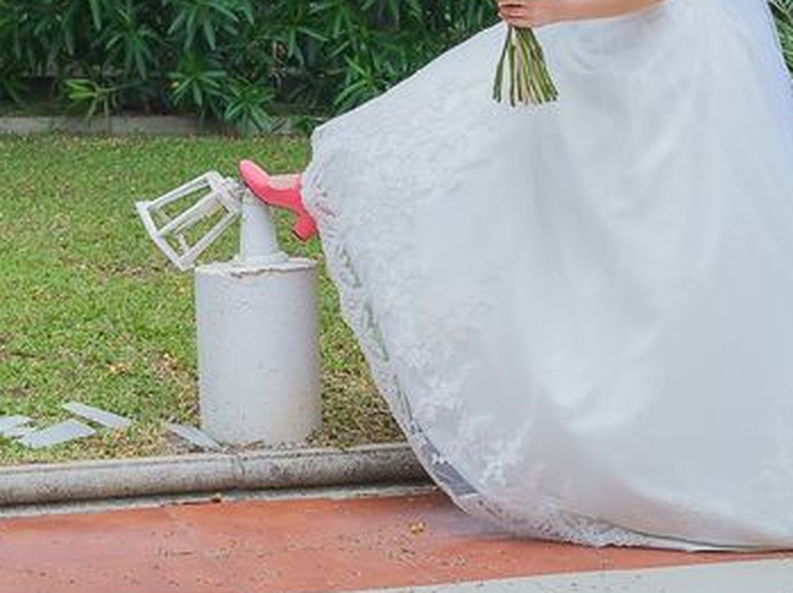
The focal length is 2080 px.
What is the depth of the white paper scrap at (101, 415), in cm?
544.9
